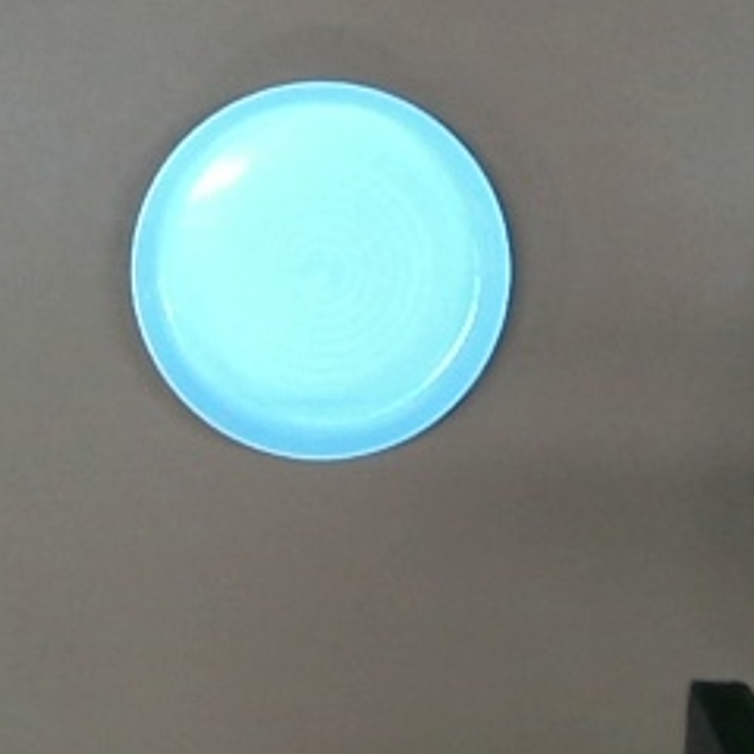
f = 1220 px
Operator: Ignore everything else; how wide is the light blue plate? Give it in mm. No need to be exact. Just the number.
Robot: 185
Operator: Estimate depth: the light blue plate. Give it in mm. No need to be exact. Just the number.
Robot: 611
